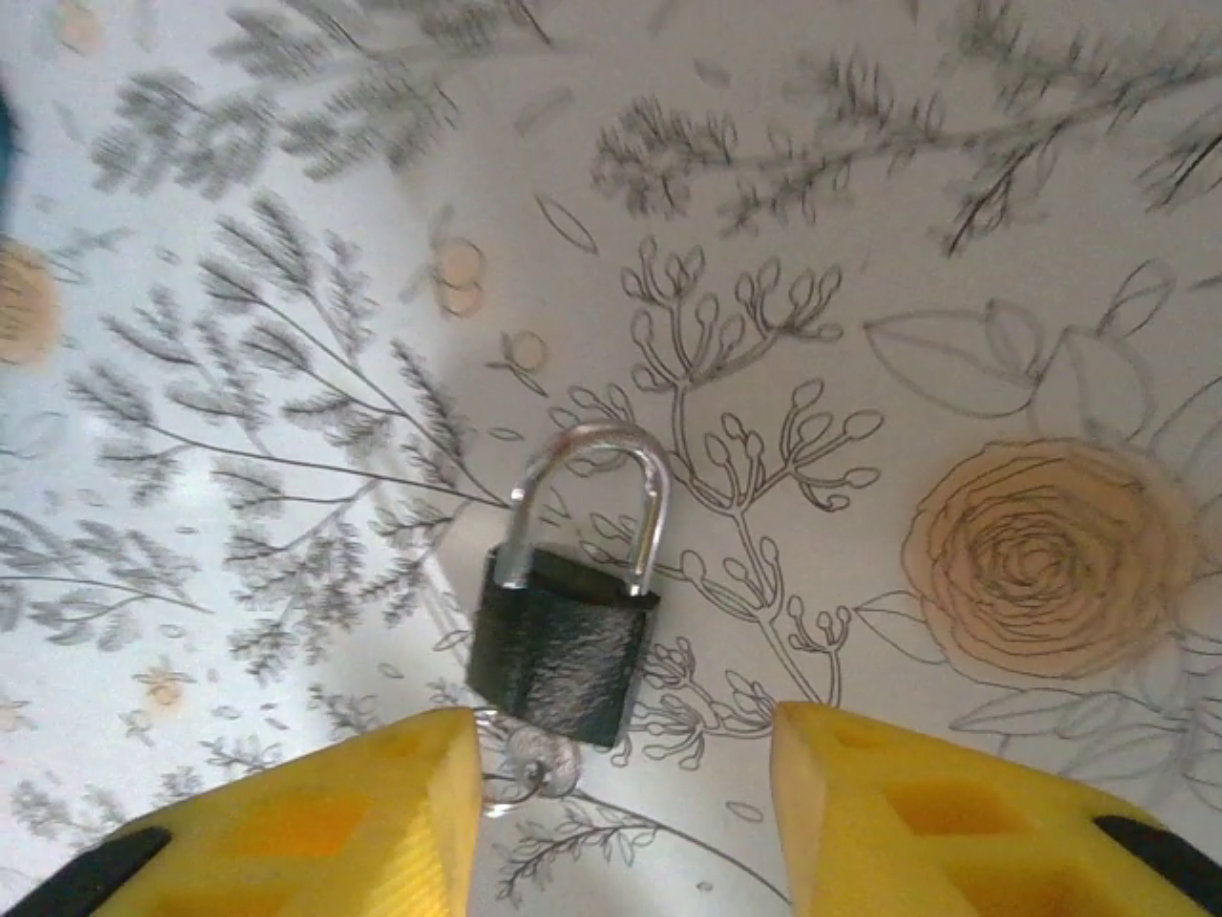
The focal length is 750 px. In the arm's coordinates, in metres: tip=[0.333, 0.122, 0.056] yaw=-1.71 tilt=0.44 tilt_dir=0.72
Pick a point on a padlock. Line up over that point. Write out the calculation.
Padlock: pixel (562, 625)
Spot straight below the gripper: (701, 621)
Gap right in the image ≈ -0.021 m
Gap up in the image ≈ 0.002 m
Image right, in the arm's axes = (cos(yaw), sin(yaw)) = (cos(-1.71), sin(-1.71)) = (-0.139, -0.990)
Image up, in the arm's axes = (-sin(yaw), cos(yaw)) = (0.990, -0.139)
Move = gap right × image right + gap up × image up = -0.021 × (-0.139, -0.990) + 0.002 × (0.990, -0.139) = (0.005, 0.021) m
New position = tip + move = (0.333, 0.122) + (0.005, 0.021) = (0.338, 0.143) m
Distance to move = √(0.005² + 0.021²) = 0.022 m
Lined up before the move (within 0.02 m)? 0.022 ≥ 0.02, so no
